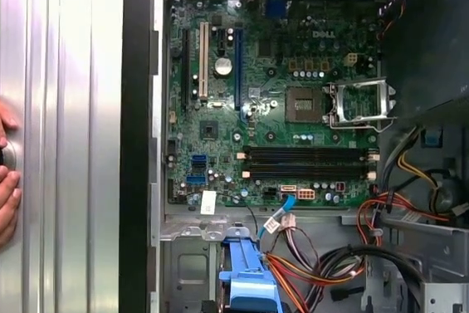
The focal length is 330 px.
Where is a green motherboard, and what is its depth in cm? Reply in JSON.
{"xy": [251, 137], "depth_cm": 38.1}
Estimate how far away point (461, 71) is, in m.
0.256
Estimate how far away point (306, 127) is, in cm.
38.2
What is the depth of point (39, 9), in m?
0.400
